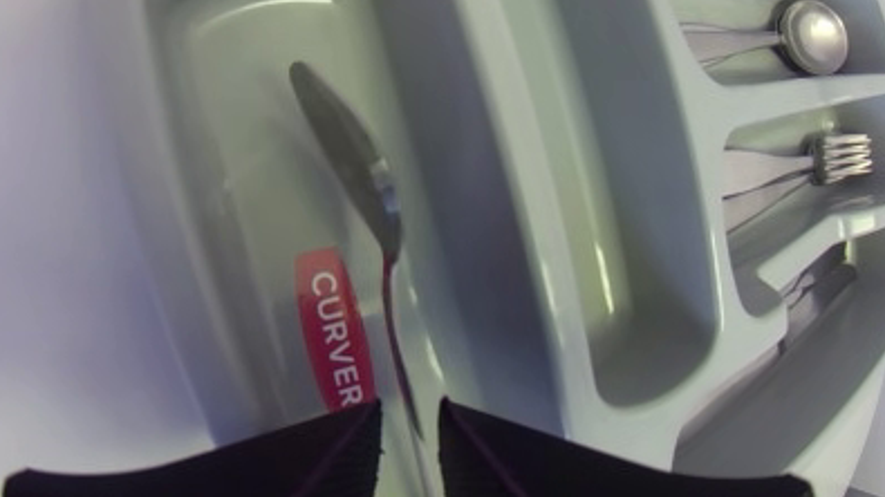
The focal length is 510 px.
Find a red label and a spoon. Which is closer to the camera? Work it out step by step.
Red label: pixel (334, 336), depth ≈ 11.8 cm
Spoon: pixel (812, 39), depth ≈ 18.3 cm
Depths: 11.8 < 18.3
Answer: red label
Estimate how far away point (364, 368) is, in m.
0.121
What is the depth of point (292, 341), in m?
0.116
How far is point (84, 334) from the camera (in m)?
0.099
